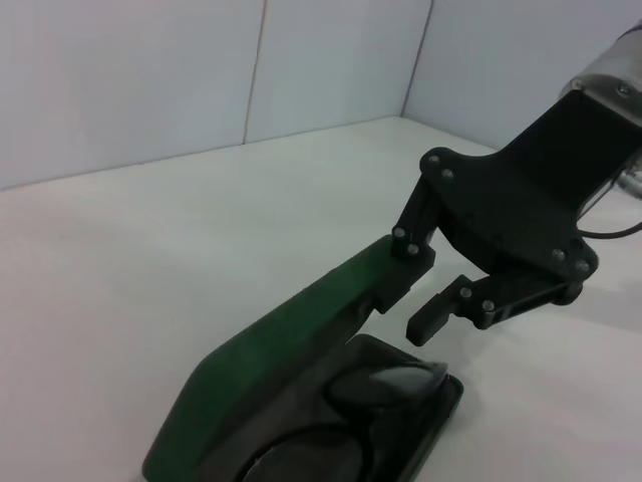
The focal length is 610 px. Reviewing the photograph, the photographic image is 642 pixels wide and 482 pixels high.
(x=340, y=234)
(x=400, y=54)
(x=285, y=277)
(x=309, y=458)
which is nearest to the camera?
(x=309, y=458)

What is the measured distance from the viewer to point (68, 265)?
0.373 m

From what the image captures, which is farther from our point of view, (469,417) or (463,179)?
(469,417)

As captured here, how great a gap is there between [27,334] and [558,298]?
25.2cm

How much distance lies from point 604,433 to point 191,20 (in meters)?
0.427

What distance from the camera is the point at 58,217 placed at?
0.423 m

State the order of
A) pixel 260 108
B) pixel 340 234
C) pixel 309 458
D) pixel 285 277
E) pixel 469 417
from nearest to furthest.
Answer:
pixel 309 458, pixel 469 417, pixel 285 277, pixel 340 234, pixel 260 108

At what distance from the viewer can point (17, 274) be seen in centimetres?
35.3

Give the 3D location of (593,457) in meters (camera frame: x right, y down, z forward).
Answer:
(0.142, 0.109, 0.315)

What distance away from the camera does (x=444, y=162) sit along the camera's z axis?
0.271 metres

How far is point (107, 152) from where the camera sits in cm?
49.8

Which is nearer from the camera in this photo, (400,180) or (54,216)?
(54,216)

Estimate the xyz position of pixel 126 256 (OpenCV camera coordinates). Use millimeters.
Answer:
(-121, 8, 396)

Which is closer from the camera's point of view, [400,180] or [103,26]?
[103,26]

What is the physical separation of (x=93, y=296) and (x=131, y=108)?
0.206 m

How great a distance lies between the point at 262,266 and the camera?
0.423 metres

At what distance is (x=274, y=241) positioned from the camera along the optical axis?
1.514 ft

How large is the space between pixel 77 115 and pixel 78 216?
82 mm

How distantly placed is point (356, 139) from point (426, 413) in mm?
523

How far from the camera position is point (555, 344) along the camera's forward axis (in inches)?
16.18

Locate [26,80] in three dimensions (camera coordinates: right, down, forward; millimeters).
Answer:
(-193, -109, 414)

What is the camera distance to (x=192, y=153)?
1.918 ft

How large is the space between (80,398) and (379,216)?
1.104 ft
